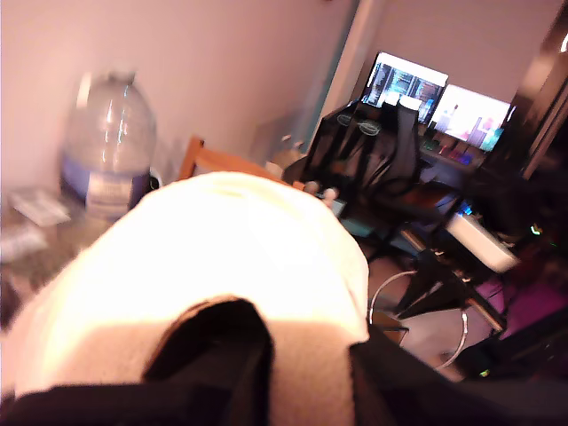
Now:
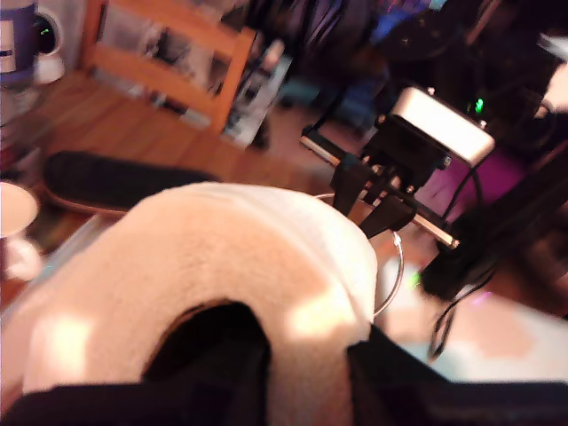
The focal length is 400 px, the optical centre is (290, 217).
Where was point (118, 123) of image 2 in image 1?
hidden
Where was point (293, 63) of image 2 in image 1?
[347, 206]
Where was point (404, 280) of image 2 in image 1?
hidden
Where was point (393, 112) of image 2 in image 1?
moved
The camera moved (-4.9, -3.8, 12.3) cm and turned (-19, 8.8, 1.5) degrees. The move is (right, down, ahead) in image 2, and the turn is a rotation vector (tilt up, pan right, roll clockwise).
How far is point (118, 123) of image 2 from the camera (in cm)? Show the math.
In image 1: hidden, so can't triangulate
Depth by eye ≈ 70.6 cm
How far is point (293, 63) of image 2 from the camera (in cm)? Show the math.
In image 1: (347, 206)
Lens distortion: small
Without the rotation = (347, 206) rotated by (19, -8.8, -1.5) degrees = (284, 67)
Shift in x = 284 - 293 = -9 px, too small to triangulate
Depth by eye ≈ 241.0 cm
